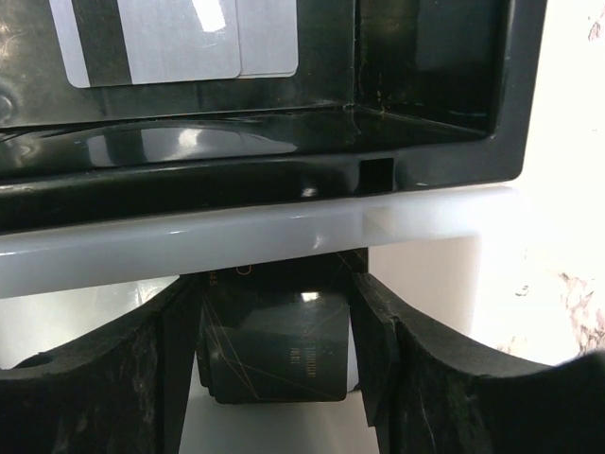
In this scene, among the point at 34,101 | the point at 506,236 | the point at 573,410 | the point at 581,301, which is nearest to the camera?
the point at 573,410

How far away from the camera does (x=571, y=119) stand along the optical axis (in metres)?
0.181

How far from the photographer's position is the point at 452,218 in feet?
0.285

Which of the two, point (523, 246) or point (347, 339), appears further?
point (523, 246)

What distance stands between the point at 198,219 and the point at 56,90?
93 mm

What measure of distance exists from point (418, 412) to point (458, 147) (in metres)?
0.051

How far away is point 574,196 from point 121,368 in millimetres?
207

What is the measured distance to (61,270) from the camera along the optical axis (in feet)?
0.235

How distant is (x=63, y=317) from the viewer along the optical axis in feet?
0.513

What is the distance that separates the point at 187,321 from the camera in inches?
4.72

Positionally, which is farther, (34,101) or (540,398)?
(34,101)

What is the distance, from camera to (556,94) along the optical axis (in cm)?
17.5

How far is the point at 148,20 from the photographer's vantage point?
0.130 m

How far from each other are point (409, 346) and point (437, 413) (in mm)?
20

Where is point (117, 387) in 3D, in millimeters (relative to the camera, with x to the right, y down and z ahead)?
(-33, 29, 72)

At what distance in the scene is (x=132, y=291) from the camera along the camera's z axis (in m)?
0.159

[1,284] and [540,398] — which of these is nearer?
[540,398]

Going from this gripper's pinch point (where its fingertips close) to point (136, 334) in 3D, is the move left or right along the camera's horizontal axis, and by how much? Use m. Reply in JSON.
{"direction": "left", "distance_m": 0.027}

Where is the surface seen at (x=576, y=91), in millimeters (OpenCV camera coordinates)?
(118, -58, 177)

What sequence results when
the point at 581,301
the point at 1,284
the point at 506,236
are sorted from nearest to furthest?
the point at 1,284 < the point at 506,236 < the point at 581,301

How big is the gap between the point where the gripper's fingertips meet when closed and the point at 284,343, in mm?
24

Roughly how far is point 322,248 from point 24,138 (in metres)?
0.106

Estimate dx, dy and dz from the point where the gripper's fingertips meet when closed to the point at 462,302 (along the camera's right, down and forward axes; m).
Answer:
(0.087, 0.017, 0.052)

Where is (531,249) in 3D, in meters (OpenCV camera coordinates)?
(0.112, 0.011, 0.200)

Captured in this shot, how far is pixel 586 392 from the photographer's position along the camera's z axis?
0.119ft

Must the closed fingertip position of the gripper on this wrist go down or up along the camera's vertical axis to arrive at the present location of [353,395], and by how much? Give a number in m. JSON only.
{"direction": "down", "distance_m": 0.051}

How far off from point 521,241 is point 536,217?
1.3 cm
